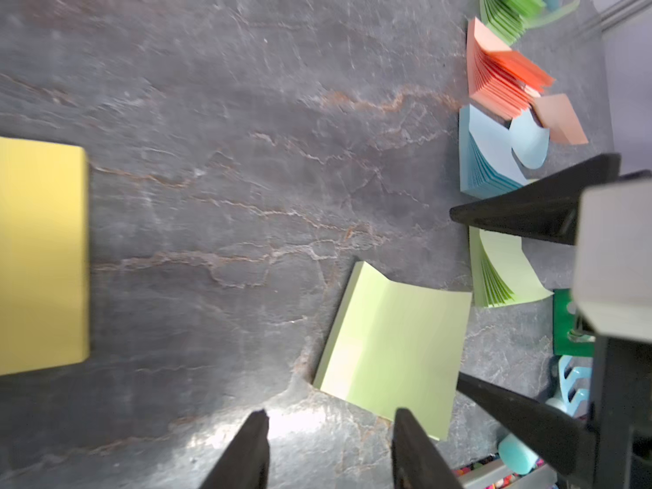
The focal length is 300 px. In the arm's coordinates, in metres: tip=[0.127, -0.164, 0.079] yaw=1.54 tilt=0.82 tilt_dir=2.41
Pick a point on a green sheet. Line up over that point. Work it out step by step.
Green sheet: at (505, 281)
Spot straight below the gripper: (249, 380)
Gap right in the image: about 0.208 m
Gap up in the image: about 0.050 m
Image right, in the arm's axes = (cos(yaw), sin(yaw)) = (cos(1.54), sin(1.54)) = (0.031, 1.000)
Image up, in the arm's axes = (-sin(yaw), cos(yaw)) = (-1.000, 0.031)
Move = gap right * image right + gap up * image up = 0.208 * (0.031, 1.000) + 0.050 * (-1.000, 0.031) = (-0.044, 0.210) m
Target = tip + move = (0.127, -0.164) + (-0.044, 0.210) = (0.083, 0.046) m
Length of the move = sqrt((-0.044)^2 + 0.210^2) = 0.215 m
Already lined up (within 0.02 m)? 0.215 >= 0.02, so no
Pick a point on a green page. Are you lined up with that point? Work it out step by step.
Green page: at (395, 344)
Spot straight below the gripper: (249, 380)
Gap right in the image: about 0.080 m
Gap up in the image: about 0.013 m
Image right, in the arm's axes = (cos(yaw), sin(yaw)) = (cos(1.54), sin(1.54)) = (0.031, 1.000)
Image up, in the arm's axes = (-sin(yaw), cos(yaw)) = (-1.000, 0.031)
Move = gap right * image right + gap up * image up = 0.080 * (0.031, 1.000) + 0.013 * (-1.000, 0.031) = (-0.011, 0.080) m
Target = tip + move = (0.127, -0.164) + (-0.011, 0.080) = (0.116, -0.084) m
Length of the move = sqrt((-0.011)^2 + 0.080^2) = 0.081 m
Lined up (within 0.02 m)? 0.081 >= 0.02, so no
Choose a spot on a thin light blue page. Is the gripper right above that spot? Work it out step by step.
Thin light blue page: at (529, 137)
Spot straight below the gripper: (249, 380)
Gap right in the image: about 0.336 m
Gap up in the image: about 0.215 m
Image right, in the arm's axes = (cos(yaw), sin(yaw)) = (cos(1.54), sin(1.54)) = (0.031, 1.000)
Image up, in the arm's axes = (-sin(yaw), cos(yaw)) = (-1.000, 0.031)
Move = gap right * image right + gap up * image up = 0.336 * (0.031, 1.000) + 0.215 * (-1.000, 0.031) = (-0.205, 0.343) m
Target = tip + move = (0.127, -0.164) + (-0.205, 0.343) = (-0.078, 0.179) m
Length of the move = sqrt((-0.205)^2 + 0.343^2) = 0.400 m
Lined up (within 0.02 m)? 0.400 >= 0.02, so no
